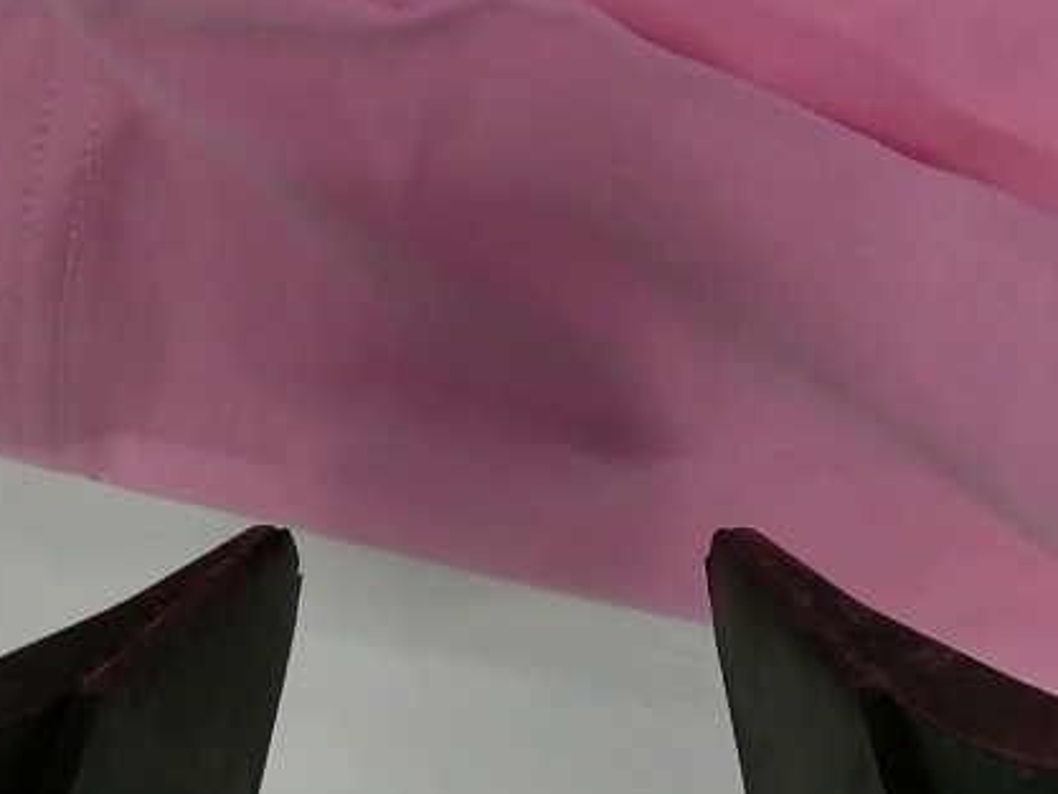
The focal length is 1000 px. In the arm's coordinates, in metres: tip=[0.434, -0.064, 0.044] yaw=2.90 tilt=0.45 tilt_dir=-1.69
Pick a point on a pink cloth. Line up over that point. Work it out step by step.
Pink cloth: pixel (549, 196)
Where the gripper would land: (510, 479)
Gap right in the image: about 0.007 m
Gap up in the image: about 0.049 m
Image right, in the arm's axes = (cos(yaw), sin(yaw)) = (cos(2.90), sin(2.90)) = (-0.971, 0.239)
Image up, in the arm's axes = (-sin(yaw), cos(yaw)) = (-0.239, -0.971)
Move = gap right * image right + gap up * image up = 0.007 * (-0.971, 0.239) + 0.049 * (-0.239, -0.971) = (-0.019, -0.046) m
Target = tip + move = (0.434, -0.064) + (-0.019, -0.046) = (0.415, -0.110) m
Distance to move = sqrt((-0.019)^2 + (-0.046)^2) = 0.050 m
Lined up to begin with (within 0.02 m)? 0.050 >= 0.02, so no
